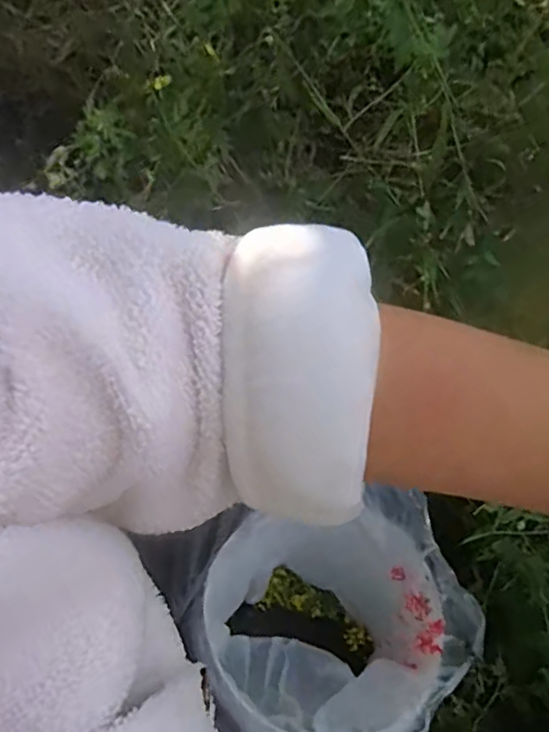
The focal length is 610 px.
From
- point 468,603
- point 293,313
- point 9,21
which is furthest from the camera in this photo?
point 9,21

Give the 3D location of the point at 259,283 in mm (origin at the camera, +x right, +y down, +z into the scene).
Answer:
(-5, -29, 225)

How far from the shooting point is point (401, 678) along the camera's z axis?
510 millimetres

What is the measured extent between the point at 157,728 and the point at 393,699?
0.323 m

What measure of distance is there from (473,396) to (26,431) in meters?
0.143

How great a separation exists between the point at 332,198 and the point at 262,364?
0.533m

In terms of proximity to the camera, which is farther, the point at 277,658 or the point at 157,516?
the point at 277,658

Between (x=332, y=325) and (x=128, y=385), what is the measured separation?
0.072 metres

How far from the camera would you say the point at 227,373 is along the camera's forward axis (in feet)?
0.741

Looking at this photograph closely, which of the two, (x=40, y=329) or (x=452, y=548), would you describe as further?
(x=452, y=548)

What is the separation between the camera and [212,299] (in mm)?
224

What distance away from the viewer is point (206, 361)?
224mm

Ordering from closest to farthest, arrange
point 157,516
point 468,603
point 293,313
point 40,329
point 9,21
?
1. point 40,329
2. point 293,313
3. point 157,516
4. point 468,603
5. point 9,21

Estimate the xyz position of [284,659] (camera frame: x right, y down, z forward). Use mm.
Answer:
(9, 275, 551)

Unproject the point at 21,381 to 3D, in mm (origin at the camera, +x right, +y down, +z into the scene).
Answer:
(-71, 5, 178)

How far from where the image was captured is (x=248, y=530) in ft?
1.773

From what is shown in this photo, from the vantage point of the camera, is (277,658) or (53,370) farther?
(277,658)

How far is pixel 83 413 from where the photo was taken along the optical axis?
19.9 cm

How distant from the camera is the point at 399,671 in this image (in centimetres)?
51.6

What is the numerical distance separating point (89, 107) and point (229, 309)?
46.9 cm

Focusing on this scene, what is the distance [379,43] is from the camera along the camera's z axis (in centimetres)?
61.5

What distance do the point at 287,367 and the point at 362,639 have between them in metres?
0.589

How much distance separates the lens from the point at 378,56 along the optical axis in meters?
0.623
